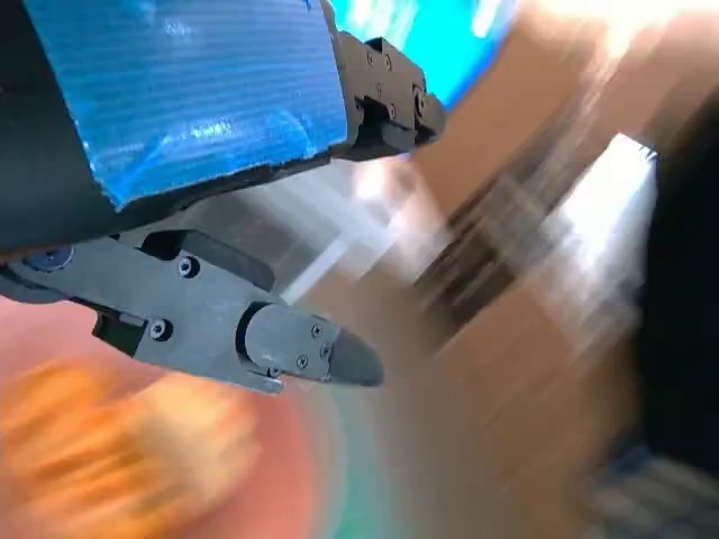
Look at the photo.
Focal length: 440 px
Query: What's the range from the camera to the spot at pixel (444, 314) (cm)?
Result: ~310.3 centimetres
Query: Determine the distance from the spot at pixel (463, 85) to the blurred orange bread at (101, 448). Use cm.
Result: ~109.7 centimetres
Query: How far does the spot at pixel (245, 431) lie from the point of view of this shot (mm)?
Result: ~270 millimetres
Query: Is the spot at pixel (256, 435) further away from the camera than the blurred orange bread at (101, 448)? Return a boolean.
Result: True
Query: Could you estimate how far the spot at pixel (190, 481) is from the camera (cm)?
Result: ~23.9 centimetres
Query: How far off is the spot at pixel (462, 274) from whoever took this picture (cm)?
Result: ~324.8 centimetres
